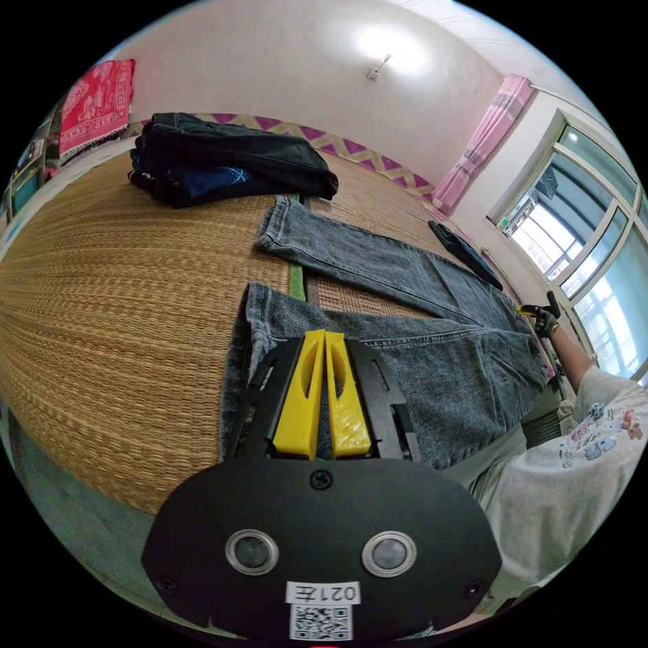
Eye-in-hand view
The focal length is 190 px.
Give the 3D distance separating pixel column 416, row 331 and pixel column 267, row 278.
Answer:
8.3in
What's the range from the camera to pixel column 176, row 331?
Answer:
5.6in
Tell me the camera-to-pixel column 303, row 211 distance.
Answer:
13.6in
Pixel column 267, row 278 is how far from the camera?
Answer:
8.6in
